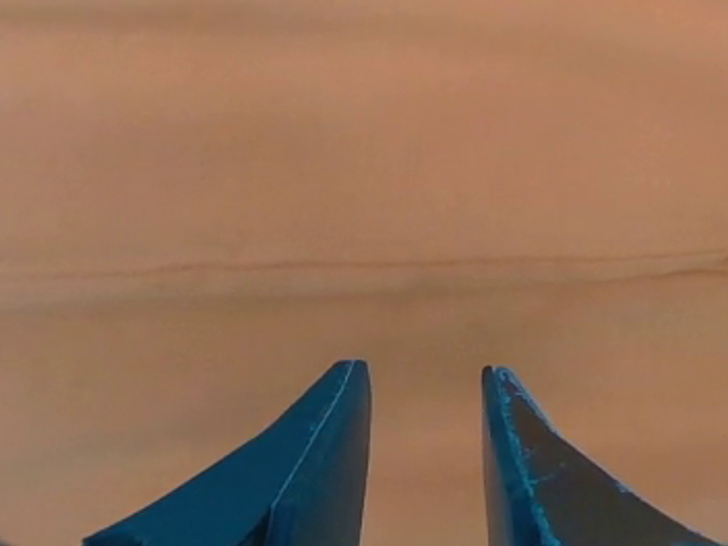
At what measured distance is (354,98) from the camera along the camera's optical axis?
0.611ft

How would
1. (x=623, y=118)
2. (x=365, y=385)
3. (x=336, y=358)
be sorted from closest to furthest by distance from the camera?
(x=365, y=385) < (x=623, y=118) < (x=336, y=358)

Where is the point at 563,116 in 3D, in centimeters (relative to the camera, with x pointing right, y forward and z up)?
(4.6, 18.0, 3.6)

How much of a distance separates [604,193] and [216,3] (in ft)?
0.325

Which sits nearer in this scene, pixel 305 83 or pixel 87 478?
pixel 305 83

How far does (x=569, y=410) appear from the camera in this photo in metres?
0.194

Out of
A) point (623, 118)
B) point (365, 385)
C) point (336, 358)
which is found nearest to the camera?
point (365, 385)

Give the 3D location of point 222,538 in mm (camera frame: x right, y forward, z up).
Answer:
(-13, 76, -24)

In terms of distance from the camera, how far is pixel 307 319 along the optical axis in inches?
7.81

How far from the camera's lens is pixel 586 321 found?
0.620ft

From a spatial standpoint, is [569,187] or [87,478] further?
[87,478]

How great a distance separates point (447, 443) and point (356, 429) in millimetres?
76

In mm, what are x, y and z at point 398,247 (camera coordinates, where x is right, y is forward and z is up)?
(8, 192, 6)

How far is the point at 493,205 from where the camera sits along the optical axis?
0.187m

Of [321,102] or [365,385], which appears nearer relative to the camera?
[365,385]

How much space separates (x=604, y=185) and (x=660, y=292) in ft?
0.096

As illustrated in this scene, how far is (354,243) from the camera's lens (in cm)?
19.3

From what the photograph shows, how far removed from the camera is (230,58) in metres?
0.188

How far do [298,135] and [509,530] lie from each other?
0.128 m

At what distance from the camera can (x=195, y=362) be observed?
204mm

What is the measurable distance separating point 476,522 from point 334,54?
119 mm

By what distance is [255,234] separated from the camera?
19.6cm

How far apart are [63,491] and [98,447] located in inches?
0.61
